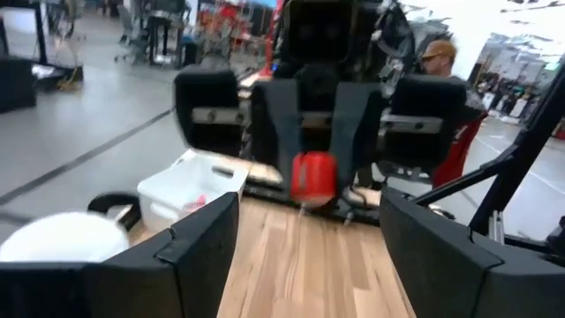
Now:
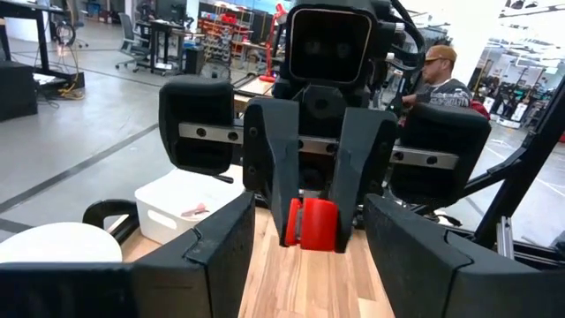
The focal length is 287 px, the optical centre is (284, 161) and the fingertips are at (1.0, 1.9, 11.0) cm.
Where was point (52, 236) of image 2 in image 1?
[56, 227]
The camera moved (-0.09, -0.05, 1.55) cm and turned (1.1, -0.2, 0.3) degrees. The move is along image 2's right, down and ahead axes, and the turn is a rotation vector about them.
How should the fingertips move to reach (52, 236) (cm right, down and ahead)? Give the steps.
In image 1: (56, 227)
Lens distortion: small
Without the rotation = (56, 227) rotated by (-1.1, 0.2, -0.3) degrees = (57, 234)
Disparity in x = 57 - 52 = 5 px, too small to triangulate
Estimated depth ≈ 24.3 cm
Right of the camera ≈ -19.9 cm
Down from the camera ≈ 6.4 cm
From the fingertips = (right, down, depth) - fingertips = (-19.9, 6.4, 24.3) - (1.0, 1.9, 11.0) = (-20.9, 4.5, 13.3) cm
Between the fingers? no
